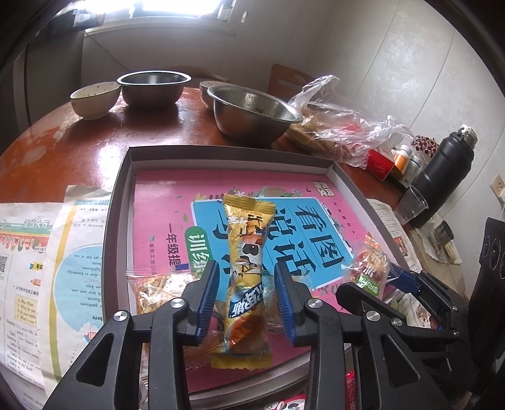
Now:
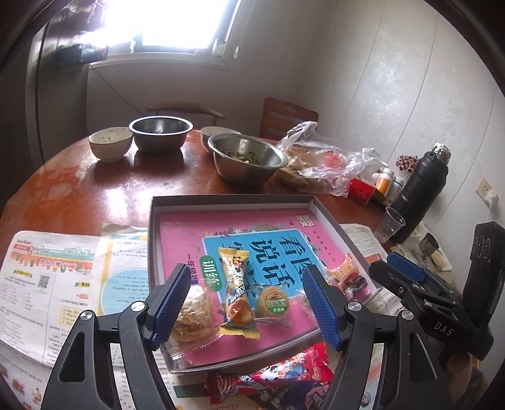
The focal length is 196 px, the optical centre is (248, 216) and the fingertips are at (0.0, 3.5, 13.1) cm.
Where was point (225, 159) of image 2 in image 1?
[229, 107]
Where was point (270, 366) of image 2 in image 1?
[288, 404]
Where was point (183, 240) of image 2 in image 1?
[165, 204]
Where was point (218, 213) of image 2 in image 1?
[216, 171]
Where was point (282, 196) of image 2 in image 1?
[297, 156]
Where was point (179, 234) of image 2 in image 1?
[160, 197]
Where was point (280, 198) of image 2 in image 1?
[294, 158]
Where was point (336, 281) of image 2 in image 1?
[362, 267]
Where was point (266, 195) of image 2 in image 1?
[278, 152]
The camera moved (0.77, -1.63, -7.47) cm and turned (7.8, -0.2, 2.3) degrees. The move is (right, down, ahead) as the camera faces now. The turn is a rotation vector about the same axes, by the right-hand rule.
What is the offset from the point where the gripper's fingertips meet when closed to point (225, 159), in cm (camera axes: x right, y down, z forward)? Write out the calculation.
In image 1: (229, 107)
Lens distortion: too large to triangulate
Estimated depth ≈ 34.7 cm
Right of the camera ≈ -4.2 cm
Down from the camera ≈ -10.4 cm
Offset = (right, down, depth) - fingertips = (-4.2, -10.4, 34.7) - (0.0, 3.5, 13.1) = (-4.2, -13.9, 21.6) cm
Between the fingers? no
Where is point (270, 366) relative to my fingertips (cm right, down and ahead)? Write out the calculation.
In image 1: (288, 404)
Lens distortion: too large to triangulate
Estimated depth ≈ 12.8 cm
Right of the camera ≈ 1.9 cm
Down from the camera ≈ 12.8 cm
Offset = (right, down, depth) - fingertips = (1.9, 12.8, 12.8) - (0.0, 3.5, 13.1) = (1.9, 9.3, -0.3) cm
Between the fingers? no
